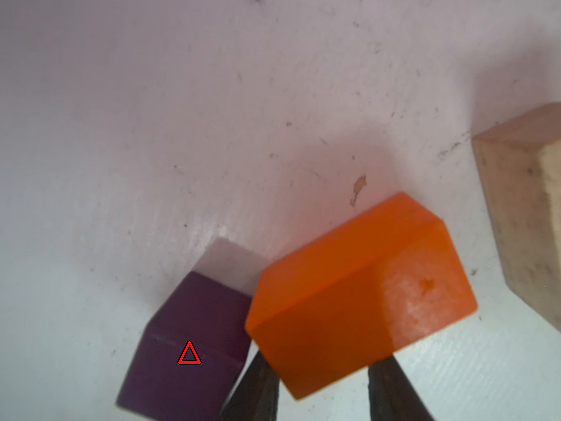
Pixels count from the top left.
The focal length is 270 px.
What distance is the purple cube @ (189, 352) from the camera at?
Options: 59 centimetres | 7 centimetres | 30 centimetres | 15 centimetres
7 centimetres
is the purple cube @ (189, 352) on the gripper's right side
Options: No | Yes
No
